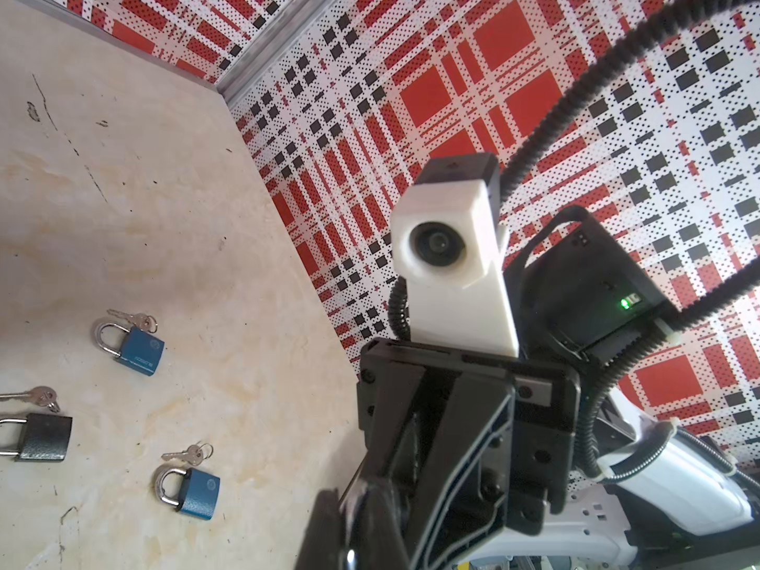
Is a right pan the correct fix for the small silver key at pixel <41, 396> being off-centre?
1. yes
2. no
2
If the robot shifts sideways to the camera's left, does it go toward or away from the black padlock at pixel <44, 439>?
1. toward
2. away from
1
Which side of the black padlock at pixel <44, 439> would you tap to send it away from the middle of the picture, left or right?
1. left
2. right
2
